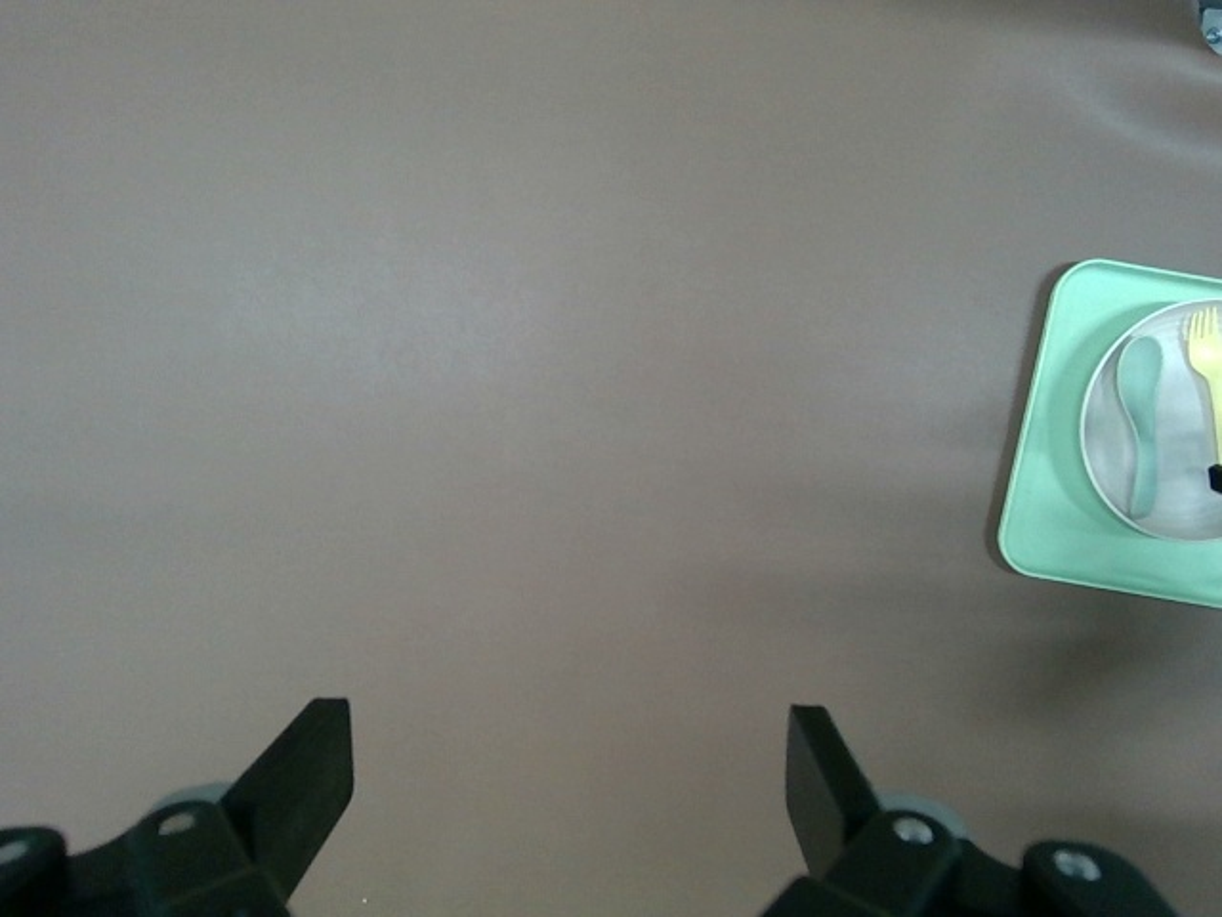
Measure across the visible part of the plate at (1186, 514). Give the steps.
True size: about 18.1 cm
Edge pixels: (1151, 316), (1151, 535)
Size in pixels = 535 - 316 = 219 px
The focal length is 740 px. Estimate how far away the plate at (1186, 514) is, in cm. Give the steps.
Depth = focal length * true size / size in pixels = 740 * 18.1 / 219 = 61.2 cm
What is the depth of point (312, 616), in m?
0.642
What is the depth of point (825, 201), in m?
0.606
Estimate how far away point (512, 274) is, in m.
0.613
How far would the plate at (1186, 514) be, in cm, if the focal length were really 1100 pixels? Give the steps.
Depth = focal length * true size / size in pixels = 1100 * 18.1 / 219 = 90.9 cm
